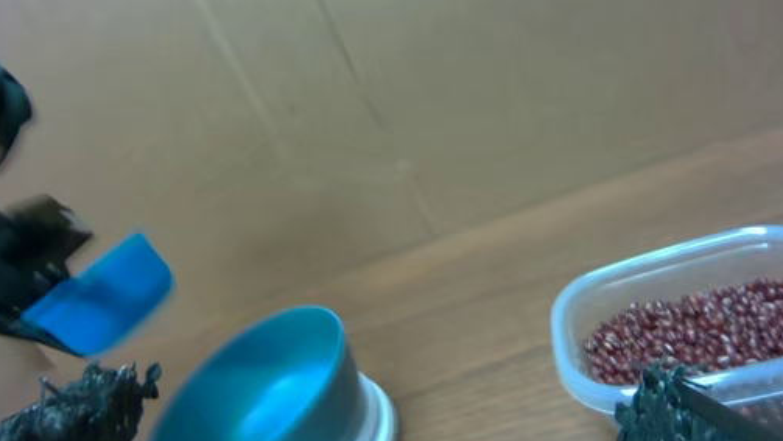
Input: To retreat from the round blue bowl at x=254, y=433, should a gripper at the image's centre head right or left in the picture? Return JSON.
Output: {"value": "right"}
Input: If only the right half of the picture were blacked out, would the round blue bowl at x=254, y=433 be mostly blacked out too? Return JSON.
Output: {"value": "no"}
